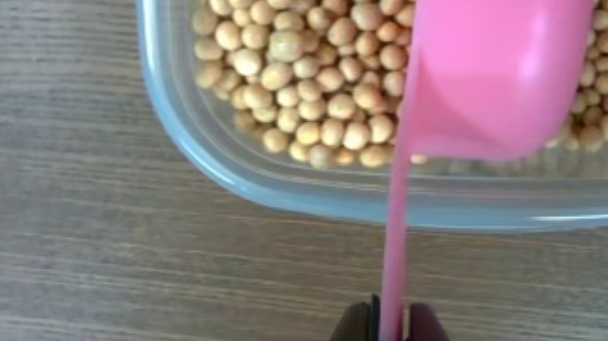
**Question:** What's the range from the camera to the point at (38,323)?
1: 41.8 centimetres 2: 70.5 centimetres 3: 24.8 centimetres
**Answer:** 3: 24.8 centimetres

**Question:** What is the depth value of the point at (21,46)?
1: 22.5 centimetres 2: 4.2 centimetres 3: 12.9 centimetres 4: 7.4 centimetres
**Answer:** 1: 22.5 centimetres

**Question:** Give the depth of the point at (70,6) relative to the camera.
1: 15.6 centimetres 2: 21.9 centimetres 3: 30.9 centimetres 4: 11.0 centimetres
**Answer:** 2: 21.9 centimetres

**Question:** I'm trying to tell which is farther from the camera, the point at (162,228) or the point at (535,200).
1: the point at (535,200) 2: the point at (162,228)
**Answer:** 2: the point at (162,228)

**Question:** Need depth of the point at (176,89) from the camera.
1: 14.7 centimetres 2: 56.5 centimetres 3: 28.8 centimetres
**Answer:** 1: 14.7 centimetres

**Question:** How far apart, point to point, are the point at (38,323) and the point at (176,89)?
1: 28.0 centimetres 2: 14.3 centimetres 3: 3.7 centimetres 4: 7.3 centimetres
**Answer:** 2: 14.3 centimetres

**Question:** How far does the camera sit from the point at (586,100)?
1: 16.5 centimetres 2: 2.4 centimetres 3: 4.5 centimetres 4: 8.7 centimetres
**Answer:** 1: 16.5 centimetres

